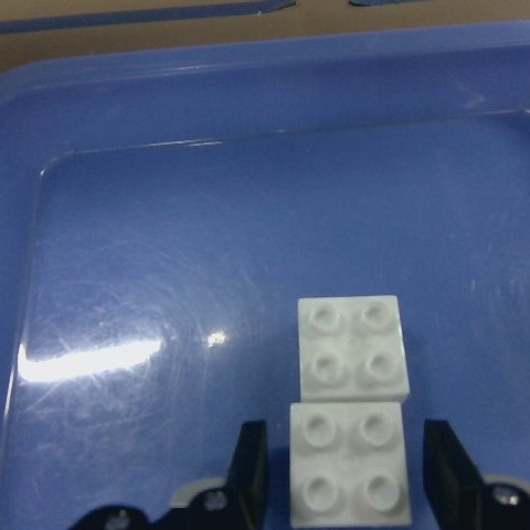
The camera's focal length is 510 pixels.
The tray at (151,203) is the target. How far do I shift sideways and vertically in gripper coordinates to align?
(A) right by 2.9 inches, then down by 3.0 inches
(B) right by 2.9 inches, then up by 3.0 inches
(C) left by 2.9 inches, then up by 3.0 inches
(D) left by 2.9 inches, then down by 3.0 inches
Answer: C
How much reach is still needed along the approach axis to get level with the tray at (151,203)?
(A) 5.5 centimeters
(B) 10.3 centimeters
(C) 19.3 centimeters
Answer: A
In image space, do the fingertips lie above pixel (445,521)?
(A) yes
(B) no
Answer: A
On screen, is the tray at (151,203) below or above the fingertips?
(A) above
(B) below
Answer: A
